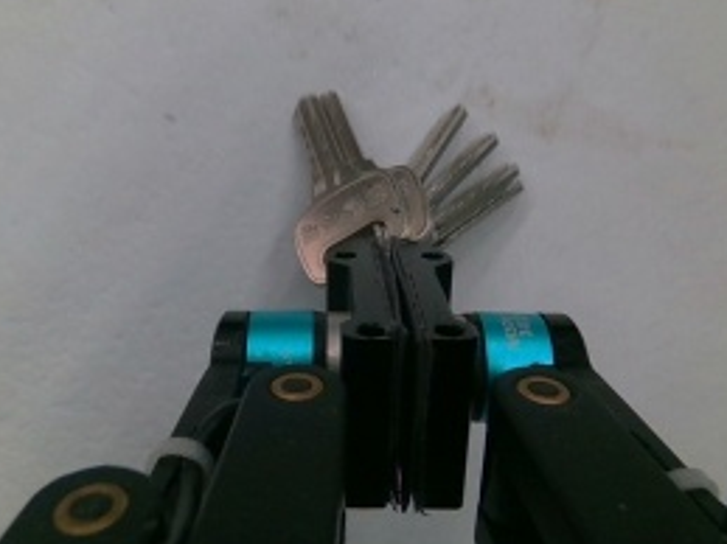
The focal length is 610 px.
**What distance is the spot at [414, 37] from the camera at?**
15.0cm

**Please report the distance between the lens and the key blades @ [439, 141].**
14.6cm

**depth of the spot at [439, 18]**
15.1cm

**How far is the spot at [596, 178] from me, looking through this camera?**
14.7cm

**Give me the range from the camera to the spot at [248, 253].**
13.9cm

